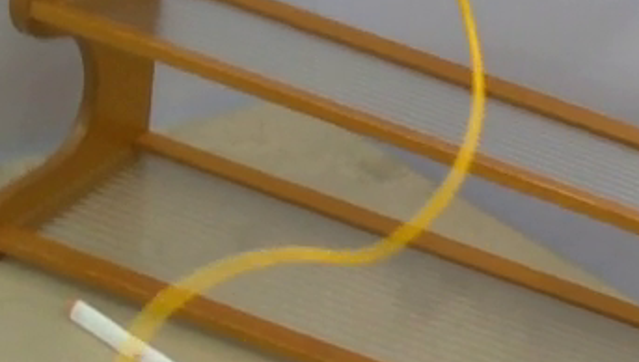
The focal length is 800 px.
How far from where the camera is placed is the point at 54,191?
585 mm

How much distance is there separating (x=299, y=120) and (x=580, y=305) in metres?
0.35

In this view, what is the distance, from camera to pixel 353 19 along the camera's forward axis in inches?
33.15

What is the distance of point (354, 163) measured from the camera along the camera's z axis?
0.77 m

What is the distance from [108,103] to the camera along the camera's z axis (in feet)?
2.03

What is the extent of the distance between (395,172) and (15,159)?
316 mm

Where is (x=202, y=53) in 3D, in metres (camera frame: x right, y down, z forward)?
(-0.067, -0.075, 0.514)

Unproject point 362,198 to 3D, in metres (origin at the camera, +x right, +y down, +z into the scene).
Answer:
(0.040, 0.016, 0.712)

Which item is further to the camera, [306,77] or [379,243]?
[379,243]

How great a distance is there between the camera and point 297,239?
614 mm

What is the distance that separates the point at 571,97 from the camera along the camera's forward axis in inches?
27.83

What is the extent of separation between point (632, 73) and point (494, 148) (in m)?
0.25

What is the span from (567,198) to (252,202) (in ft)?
0.93

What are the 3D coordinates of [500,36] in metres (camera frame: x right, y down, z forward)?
(0.168, -0.133, 0.738)

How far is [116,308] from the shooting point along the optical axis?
519mm

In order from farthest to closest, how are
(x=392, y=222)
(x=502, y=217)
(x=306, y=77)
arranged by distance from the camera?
(x=502, y=217), (x=392, y=222), (x=306, y=77)

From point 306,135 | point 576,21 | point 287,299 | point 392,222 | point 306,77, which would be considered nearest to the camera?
point 306,77

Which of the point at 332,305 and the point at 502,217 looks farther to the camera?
the point at 502,217

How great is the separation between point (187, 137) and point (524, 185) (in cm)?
38.0

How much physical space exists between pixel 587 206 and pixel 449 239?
0.696 feet

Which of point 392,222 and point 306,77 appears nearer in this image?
point 306,77

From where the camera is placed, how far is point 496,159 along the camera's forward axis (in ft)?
1.48

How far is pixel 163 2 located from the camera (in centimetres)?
57.3
